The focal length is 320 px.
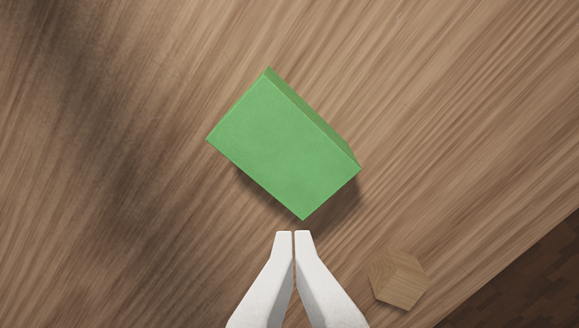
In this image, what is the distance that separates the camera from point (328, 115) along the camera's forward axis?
11.44 inches

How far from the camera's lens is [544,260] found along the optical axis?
1.295 meters

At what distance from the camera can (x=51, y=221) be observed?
0.332m

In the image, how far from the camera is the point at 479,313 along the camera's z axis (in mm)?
1405

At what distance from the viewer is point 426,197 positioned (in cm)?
32.4

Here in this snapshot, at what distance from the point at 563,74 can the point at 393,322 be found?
318 mm

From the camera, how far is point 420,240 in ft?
1.128

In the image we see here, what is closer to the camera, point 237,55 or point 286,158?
point 286,158

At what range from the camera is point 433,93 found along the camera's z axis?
0.283m

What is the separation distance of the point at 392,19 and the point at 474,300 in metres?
1.507

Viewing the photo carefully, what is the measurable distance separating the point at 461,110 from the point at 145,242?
0.347 metres

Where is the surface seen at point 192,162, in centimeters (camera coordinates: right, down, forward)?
(-9.5, -0.2, 30.7)

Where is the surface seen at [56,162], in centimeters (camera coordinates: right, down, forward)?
(-22.6, -0.2, 30.7)

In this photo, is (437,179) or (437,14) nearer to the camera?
(437,14)

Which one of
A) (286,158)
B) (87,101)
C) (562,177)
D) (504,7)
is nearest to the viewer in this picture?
(286,158)

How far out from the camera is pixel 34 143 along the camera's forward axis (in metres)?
0.299

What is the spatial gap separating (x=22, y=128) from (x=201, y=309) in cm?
26.7
